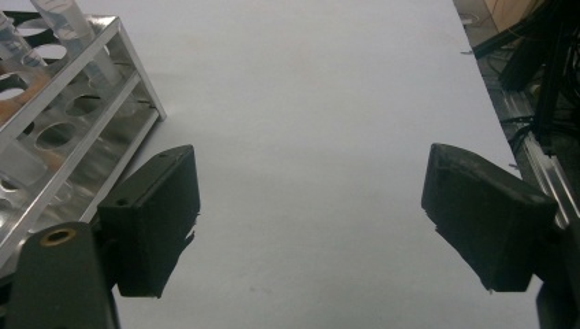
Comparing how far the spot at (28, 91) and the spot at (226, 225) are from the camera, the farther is the spot at (226, 225).
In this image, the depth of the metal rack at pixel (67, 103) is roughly fifteen centimetres.
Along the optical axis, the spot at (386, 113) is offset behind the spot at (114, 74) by four centimetres.
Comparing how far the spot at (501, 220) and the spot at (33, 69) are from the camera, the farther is the spot at (33, 69).
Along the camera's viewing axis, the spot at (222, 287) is fourteen centimetres out.
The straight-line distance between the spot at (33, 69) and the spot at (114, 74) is four centimetres.
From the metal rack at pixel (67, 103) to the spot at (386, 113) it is nineteen centimetres.
